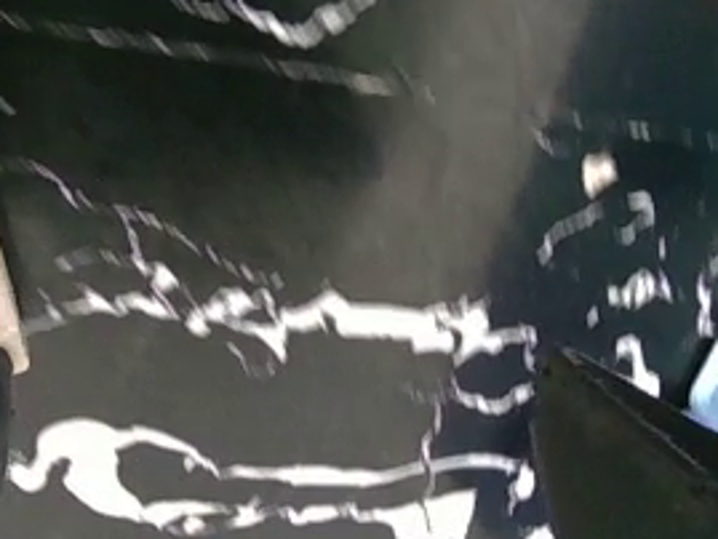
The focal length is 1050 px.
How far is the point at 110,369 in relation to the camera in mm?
171

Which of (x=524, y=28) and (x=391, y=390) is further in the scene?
(x=391, y=390)

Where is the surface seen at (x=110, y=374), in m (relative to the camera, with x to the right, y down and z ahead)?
(-0.041, 0.017, 0.171)

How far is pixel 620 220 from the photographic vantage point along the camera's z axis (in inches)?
7.55

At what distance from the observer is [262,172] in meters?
0.161

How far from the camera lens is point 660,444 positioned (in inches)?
4.17

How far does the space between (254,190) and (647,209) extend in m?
0.074

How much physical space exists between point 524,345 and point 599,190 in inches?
1.31

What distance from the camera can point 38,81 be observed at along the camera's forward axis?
0.463ft

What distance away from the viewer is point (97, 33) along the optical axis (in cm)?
14.1

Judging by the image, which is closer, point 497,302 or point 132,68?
point 132,68

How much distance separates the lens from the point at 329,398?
191 mm

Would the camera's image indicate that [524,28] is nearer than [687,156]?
Yes

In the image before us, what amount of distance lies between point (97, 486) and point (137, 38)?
0.083m

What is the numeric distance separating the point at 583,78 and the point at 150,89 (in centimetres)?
7.1

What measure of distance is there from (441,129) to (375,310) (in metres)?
0.035

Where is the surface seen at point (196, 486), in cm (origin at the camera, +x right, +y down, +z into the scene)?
(-3.0, 4.0, 19.1)

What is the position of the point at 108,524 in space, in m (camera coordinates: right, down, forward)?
(-0.046, 0.046, 0.189)

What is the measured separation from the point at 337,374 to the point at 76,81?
73 mm

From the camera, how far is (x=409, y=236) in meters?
0.177

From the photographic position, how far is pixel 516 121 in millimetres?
172
